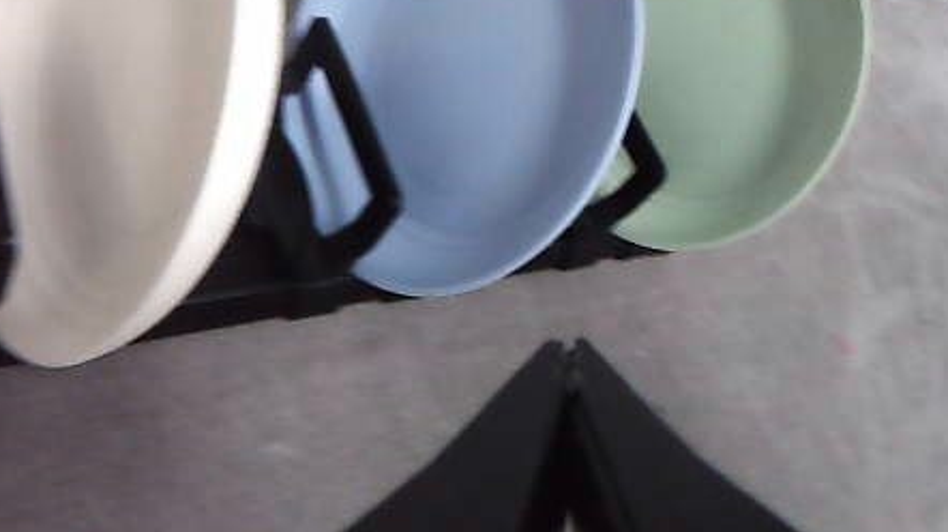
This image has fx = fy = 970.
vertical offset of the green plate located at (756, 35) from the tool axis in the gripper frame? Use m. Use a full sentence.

The gripper's vertical error to the green plate located at (756, 35), expressed in its own frame, is 0.039 metres down.

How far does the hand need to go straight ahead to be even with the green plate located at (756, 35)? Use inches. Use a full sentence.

Along the tool axis, the green plate located at (756, 35) sits beyond the tool tip by 15.6 inches.

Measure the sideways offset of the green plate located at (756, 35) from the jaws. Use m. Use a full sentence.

The horizontal offset in the image from the tool tip to the green plate located at (756, 35) is 0.099 metres to the right.

